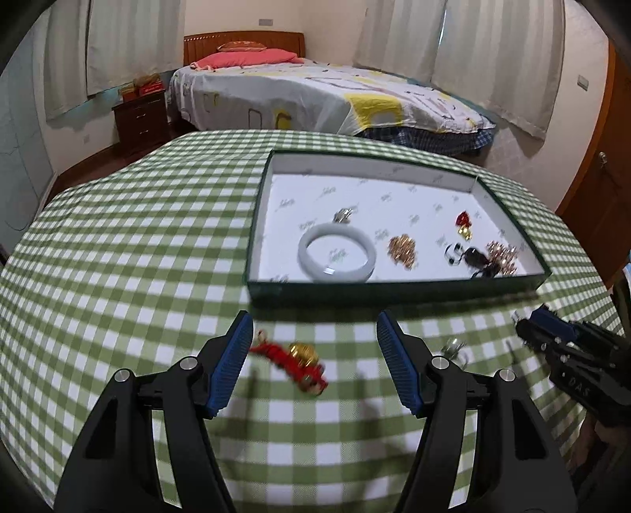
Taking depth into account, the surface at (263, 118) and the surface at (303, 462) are 858 millimetres apart.
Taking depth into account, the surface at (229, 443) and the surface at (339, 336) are 107 millimetres apart.
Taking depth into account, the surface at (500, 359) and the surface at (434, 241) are 145 millimetres apart.
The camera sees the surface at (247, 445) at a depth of 108 millimetres.
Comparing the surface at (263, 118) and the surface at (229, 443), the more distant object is the surface at (263, 118).
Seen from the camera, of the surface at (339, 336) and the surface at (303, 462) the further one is the surface at (339, 336).
